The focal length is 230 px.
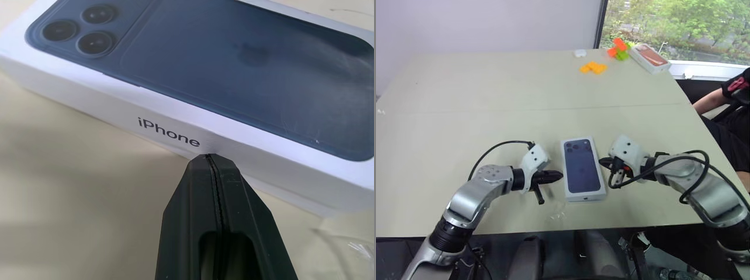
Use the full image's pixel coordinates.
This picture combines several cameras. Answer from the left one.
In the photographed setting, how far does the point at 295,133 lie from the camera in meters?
0.085

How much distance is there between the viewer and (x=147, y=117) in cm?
9.1

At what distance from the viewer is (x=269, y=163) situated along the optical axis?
3.39 inches

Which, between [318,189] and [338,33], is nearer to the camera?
[318,189]

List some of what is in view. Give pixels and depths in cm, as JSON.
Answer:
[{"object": "lid", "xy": [193, 125], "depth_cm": 8.4}]

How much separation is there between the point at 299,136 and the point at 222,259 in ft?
0.171

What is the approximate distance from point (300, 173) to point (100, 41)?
0.322ft

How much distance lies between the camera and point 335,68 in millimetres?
101

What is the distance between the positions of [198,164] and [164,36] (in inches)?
2.38

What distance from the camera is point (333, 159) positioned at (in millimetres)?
82

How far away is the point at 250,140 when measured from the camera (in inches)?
3.25

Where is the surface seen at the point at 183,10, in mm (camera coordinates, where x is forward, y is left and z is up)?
(109, 2, 63)

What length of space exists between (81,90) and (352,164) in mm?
107

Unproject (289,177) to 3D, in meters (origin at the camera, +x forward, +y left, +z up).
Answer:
(0.089, -0.039, -0.014)

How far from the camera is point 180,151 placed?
0.105 meters

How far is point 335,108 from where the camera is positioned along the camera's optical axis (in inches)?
3.58
